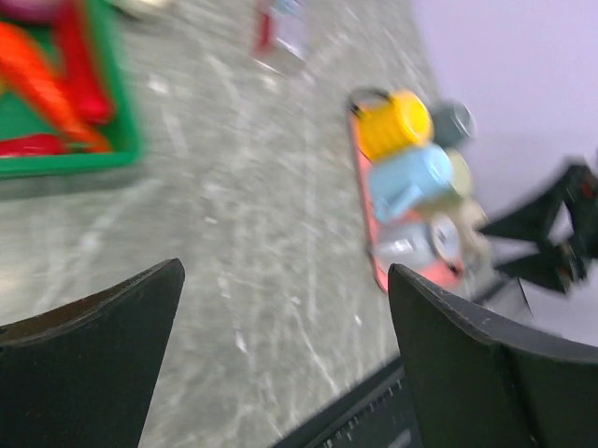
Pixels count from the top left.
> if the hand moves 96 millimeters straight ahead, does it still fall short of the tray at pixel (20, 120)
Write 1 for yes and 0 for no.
1
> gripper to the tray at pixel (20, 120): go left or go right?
left
